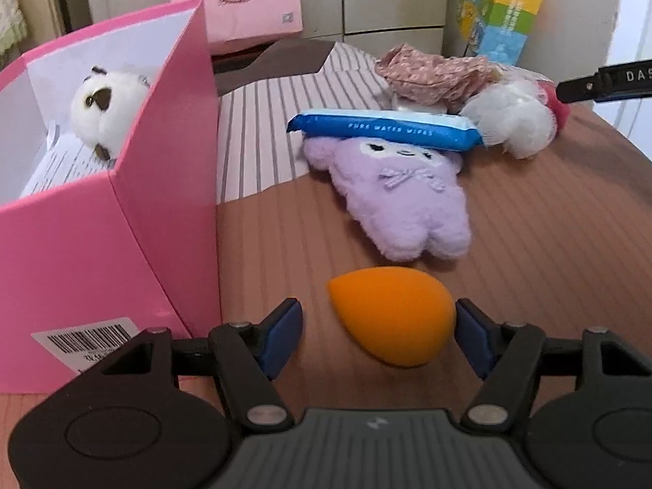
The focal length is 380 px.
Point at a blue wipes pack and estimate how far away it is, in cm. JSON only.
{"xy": [389, 129], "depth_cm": 22.6}
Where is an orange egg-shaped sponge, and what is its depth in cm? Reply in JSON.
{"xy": [392, 314], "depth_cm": 13.6}
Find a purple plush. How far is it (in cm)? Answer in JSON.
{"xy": [406, 200], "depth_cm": 17.5}
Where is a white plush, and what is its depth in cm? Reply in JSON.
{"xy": [106, 109], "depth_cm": 21.3}
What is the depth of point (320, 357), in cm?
15.8
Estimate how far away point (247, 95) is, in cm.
34.8
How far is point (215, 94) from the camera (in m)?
0.309
